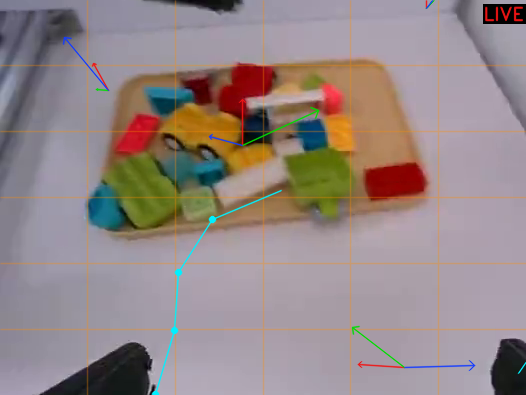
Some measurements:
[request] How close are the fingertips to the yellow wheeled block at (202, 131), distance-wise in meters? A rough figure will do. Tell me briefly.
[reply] The separation between the fingertips and the yellow wheeled block at (202, 131) measures 0.44m.
